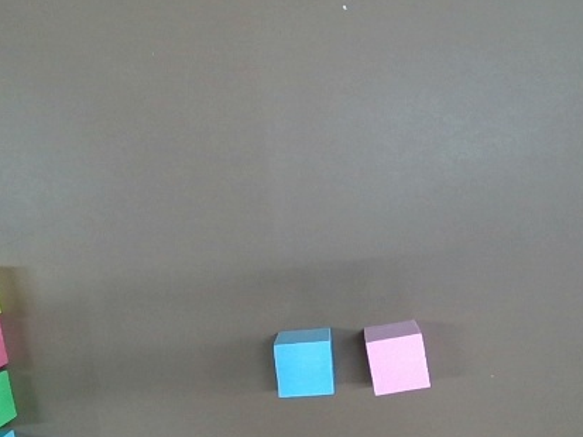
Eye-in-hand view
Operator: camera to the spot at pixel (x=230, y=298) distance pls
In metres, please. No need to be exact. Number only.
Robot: 0.64
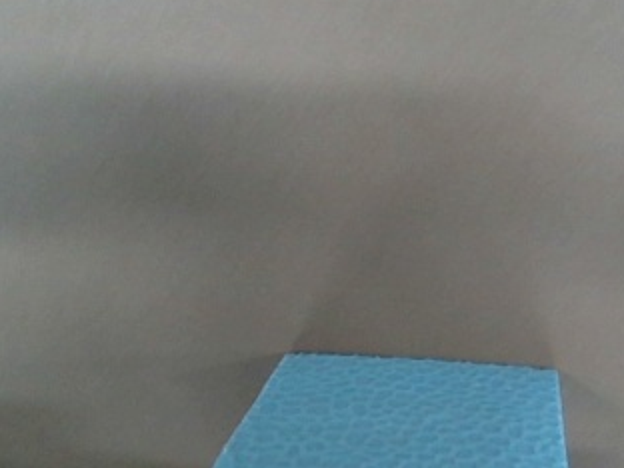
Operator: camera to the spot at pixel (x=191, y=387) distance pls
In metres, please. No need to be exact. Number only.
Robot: 0.18
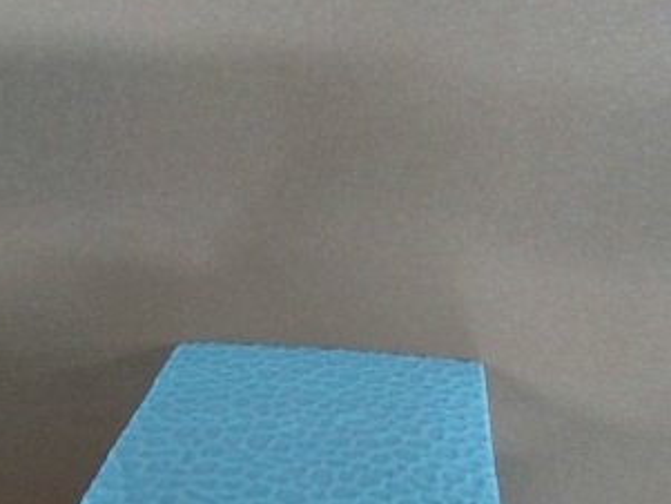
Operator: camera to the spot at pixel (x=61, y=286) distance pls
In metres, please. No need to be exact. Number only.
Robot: 0.17
